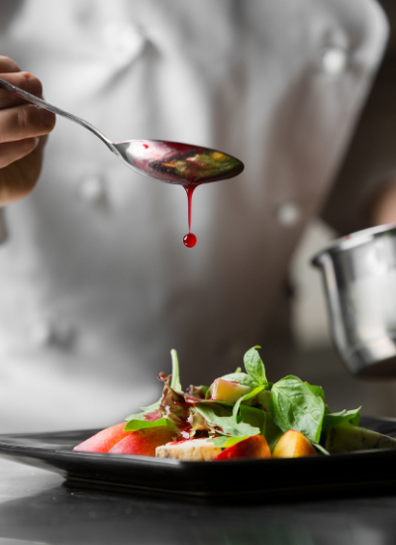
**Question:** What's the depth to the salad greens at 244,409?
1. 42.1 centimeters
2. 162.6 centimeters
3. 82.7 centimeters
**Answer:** 1

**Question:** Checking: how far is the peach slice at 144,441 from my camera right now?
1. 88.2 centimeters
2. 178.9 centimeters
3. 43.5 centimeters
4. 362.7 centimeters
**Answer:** 3

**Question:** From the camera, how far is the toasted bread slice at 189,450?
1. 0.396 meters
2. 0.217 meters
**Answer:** 1

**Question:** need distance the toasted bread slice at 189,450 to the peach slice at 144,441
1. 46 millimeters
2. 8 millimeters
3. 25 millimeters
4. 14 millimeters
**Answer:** 1

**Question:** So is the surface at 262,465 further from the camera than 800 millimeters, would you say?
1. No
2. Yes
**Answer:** 1

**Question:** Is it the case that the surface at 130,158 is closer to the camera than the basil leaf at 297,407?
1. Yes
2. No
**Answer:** 2

